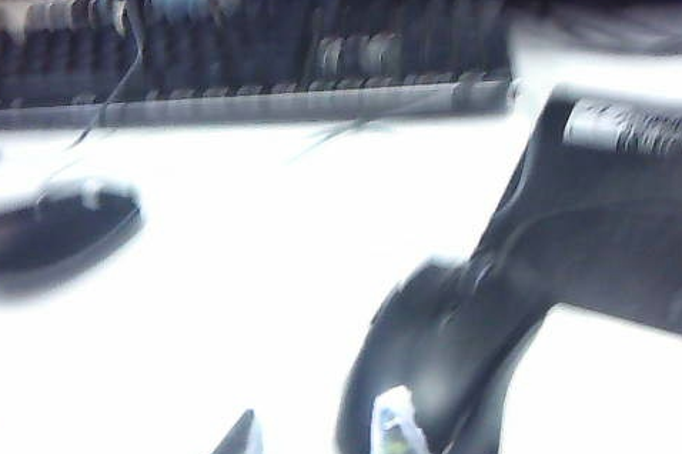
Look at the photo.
Identify whether the mouse at x=42, y=237 is left or right of the gripper in the image. left
Find the depth of the mouse at x=42, y=237. Give it in metres. 0.313
